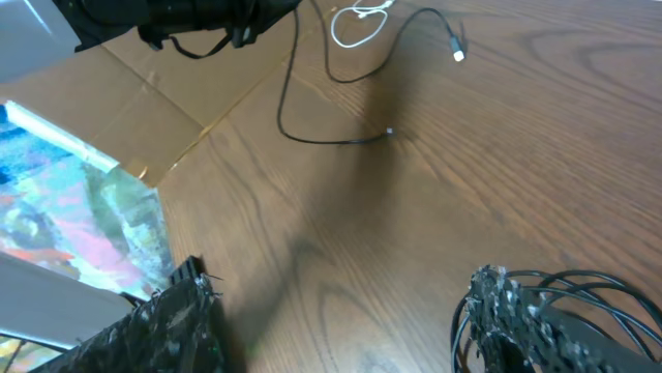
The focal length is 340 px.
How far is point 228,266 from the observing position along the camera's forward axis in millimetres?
577

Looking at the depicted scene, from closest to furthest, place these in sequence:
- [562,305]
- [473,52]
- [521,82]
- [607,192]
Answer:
1. [562,305]
2. [607,192]
3. [521,82]
4. [473,52]

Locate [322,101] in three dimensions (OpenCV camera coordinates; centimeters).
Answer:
(-1.2, -17.0, 68.3)

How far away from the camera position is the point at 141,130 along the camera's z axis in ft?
2.642

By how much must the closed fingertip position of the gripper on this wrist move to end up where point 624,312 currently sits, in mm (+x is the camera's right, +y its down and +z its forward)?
(252, 73, 188)

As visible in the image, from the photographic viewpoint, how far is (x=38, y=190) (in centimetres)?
77.2

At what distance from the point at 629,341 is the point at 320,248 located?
34.2 centimetres

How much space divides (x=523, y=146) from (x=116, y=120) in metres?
0.819

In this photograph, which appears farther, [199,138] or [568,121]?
[199,138]

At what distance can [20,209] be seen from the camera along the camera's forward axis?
77.6 centimetres

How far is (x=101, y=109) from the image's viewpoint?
74.4 centimetres

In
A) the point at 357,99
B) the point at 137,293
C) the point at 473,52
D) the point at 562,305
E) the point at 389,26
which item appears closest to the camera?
the point at 562,305

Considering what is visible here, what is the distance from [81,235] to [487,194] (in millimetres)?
971

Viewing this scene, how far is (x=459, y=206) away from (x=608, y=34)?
0.295 m

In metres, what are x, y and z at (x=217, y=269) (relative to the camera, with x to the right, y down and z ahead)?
(-0.193, 0.149, 0.586)

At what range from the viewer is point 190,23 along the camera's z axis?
36.7 centimetres

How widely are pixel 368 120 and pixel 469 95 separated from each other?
0.540ft

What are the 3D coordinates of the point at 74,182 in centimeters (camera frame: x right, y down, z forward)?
(-61.0, -0.4, 80.2)

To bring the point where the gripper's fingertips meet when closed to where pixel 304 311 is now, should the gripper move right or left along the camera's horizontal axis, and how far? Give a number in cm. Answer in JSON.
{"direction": "left", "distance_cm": 3.1}

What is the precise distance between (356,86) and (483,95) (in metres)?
0.246

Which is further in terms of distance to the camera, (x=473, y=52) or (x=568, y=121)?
(x=473, y=52)

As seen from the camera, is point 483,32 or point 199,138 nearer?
point 483,32

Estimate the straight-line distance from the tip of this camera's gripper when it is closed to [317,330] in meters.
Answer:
0.367

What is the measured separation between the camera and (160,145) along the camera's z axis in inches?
33.35

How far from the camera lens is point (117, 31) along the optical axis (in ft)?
1.006

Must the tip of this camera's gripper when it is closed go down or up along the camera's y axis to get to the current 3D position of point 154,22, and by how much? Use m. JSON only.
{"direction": "up", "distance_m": 0.202}

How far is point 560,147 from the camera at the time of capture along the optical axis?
38.6cm
